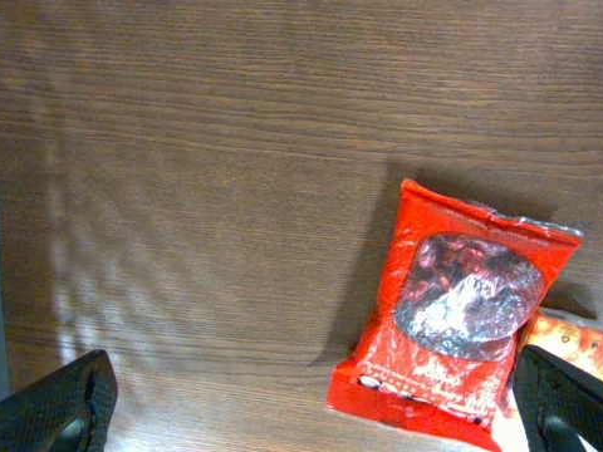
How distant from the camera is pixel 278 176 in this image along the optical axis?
0.28 m

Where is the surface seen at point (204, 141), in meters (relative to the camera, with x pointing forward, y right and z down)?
(0.283, -0.067, -0.058)

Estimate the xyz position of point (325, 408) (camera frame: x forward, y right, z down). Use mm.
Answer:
(308, 19, 139)

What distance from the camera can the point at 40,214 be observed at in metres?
0.31

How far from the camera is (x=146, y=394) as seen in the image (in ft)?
1.08

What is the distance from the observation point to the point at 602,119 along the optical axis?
0.799 feet

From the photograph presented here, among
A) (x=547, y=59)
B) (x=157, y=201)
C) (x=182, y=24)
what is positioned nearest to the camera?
(x=547, y=59)

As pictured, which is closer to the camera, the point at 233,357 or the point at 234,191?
the point at 234,191

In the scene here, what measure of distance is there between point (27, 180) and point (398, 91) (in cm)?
27.5

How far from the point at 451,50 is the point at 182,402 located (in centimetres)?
32.1

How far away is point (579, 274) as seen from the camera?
0.862 ft

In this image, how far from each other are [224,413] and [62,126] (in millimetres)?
247

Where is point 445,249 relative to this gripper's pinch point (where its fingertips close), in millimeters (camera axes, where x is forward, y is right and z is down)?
(152, 85, -20)

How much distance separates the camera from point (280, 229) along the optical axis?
11.30 inches

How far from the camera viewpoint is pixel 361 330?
0.29m

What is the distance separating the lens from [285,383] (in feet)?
1.01

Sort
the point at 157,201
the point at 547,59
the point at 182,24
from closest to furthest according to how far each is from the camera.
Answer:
the point at 547,59 → the point at 182,24 → the point at 157,201

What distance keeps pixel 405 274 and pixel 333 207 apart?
66 mm

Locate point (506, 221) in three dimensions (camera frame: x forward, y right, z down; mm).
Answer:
(242, 125, -3)

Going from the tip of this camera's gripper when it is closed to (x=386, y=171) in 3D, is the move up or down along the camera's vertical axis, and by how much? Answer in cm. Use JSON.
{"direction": "up", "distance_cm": 7.0}

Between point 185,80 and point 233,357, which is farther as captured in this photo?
point 233,357

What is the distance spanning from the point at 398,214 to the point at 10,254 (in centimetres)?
29.5

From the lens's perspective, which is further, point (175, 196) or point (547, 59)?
point (175, 196)

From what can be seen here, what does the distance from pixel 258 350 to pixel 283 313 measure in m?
0.04

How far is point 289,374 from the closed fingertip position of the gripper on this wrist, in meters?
0.23

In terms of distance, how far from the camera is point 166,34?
0.898ft

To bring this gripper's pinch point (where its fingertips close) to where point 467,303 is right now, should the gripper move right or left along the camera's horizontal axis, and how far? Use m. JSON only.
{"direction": "right", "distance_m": 0.099}
